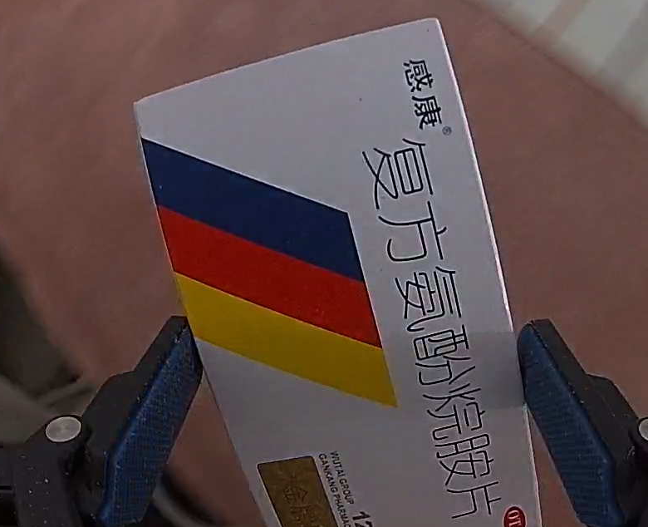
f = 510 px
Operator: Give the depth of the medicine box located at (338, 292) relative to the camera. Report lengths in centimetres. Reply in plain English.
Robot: It's about 11.0cm away.
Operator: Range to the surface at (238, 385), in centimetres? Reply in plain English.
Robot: 11.6cm or so.
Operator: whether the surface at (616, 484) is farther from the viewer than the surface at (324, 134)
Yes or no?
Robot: no
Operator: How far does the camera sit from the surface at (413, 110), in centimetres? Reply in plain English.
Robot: Estimated at 10.4cm.
